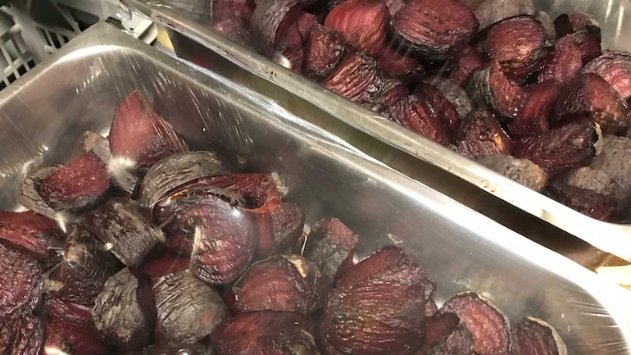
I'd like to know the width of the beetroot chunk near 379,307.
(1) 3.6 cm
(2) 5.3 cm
2
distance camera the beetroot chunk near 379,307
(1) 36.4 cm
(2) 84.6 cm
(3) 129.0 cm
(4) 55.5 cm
1
